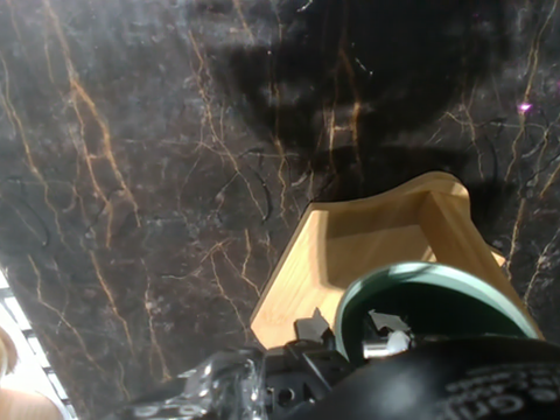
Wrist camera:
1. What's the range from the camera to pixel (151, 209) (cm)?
The camera is 33.9 cm from pixel (151, 209).
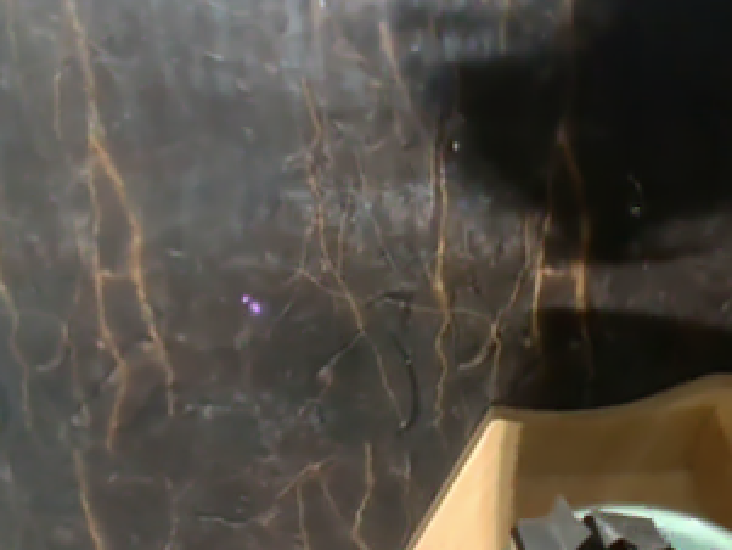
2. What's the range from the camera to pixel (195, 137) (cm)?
The camera is 34.8 cm from pixel (195, 137).
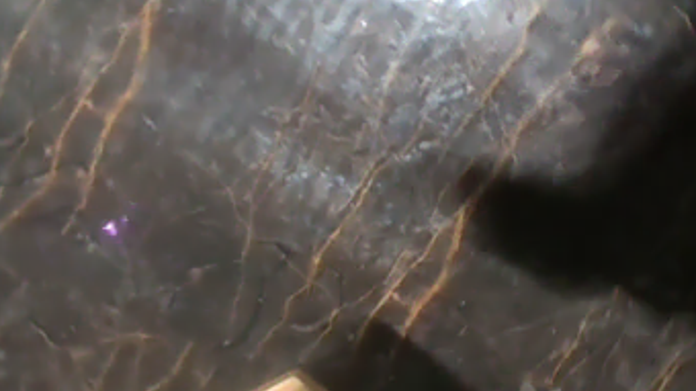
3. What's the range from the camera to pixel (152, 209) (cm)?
The camera is 39.0 cm from pixel (152, 209).
